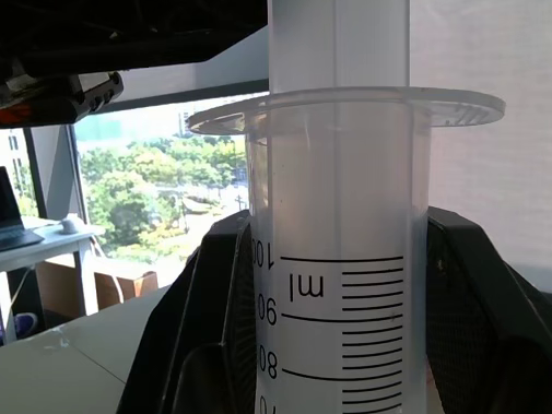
Is point [392, 28] nearer the camera than point [104, 356] is? yes
What is the true 3D distance from point [286, 89] to point [392, 28]? Roughly is fine. Say it as you would aloud. one inch
How far off is point [255, 152] from whoever took this picture? Roughly is fine. Say it as you would aloud. three inches
From this vantage point, how far off is point [332, 330]? Roughly is fine. Say it as you would aloud. three inches
Distance between point [451, 393] and point [255, 152] please
Roughly is fine. Say it as you would aloud. two inches
How far would I have to move to get from point [332, 330] to point [195, 43] in a straight line? Roughly is fine. Say it as you would aloud. three inches
distance from camera to point [451, 393]? Roughly is fine. Say it as you would aloud. three inches
How far into the scene is point [195, 43], counting from the camera? Roughly is fine. Say it as you would aloud. four inches
